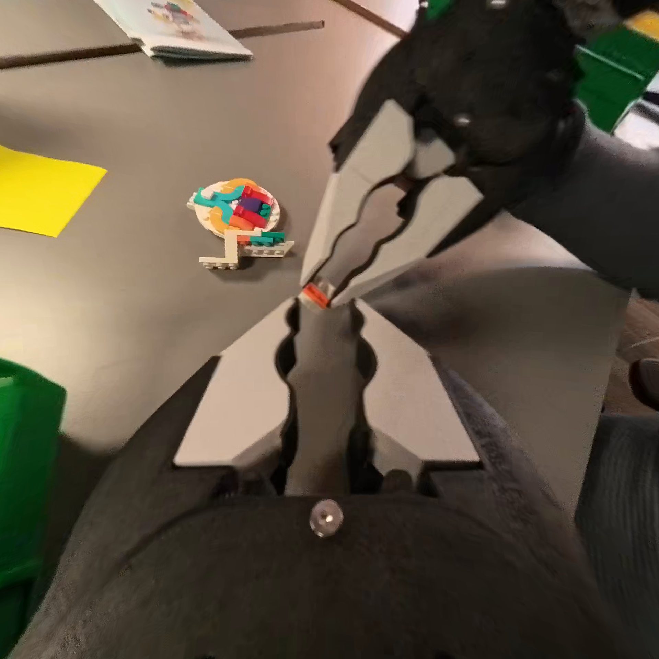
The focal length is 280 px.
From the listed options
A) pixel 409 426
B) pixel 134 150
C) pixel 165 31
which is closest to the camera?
pixel 409 426

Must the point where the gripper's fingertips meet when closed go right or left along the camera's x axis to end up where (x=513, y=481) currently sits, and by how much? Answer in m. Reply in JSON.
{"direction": "right", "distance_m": 0.040}

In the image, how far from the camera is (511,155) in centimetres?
13.4

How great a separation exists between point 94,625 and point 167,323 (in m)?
0.158

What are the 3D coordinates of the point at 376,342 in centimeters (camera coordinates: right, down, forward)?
(1.7, 0.5, 10.2)

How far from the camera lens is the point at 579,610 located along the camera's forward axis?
0.043 m

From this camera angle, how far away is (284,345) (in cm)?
10.0

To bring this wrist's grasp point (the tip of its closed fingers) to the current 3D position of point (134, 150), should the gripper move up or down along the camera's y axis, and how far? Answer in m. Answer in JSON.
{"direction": "up", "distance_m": 0.141}

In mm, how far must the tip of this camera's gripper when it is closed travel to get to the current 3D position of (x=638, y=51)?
632

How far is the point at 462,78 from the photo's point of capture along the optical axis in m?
0.125

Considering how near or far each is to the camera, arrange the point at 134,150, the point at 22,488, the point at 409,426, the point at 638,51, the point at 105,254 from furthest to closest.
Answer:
the point at 638,51 → the point at 134,150 → the point at 105,254 → the point at 22,488 → the point at 409,426

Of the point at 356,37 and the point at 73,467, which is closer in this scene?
the point at 73,467

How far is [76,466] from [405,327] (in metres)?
0.204

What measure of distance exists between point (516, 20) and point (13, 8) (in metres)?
0.529

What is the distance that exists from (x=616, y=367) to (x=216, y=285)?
63.11 inches

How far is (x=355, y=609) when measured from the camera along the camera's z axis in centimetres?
4.0

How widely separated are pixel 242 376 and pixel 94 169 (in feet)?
0.837

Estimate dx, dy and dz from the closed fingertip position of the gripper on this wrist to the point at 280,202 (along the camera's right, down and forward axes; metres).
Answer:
(-0.044, -0.098, 0.094)

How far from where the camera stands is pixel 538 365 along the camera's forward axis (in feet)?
0.705

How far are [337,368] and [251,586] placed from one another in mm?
141

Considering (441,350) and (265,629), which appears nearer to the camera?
(265,629)

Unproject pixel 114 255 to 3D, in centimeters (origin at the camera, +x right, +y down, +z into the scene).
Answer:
(-14.7, -5.1, 18.9)

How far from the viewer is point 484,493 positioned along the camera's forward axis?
5.8cm

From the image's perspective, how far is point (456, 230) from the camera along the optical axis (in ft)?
0.490

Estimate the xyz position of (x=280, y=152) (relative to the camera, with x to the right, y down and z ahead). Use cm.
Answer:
(-4.9, -18.0, 28.2)

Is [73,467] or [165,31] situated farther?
[165,31]

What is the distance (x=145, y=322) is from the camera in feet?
0.561
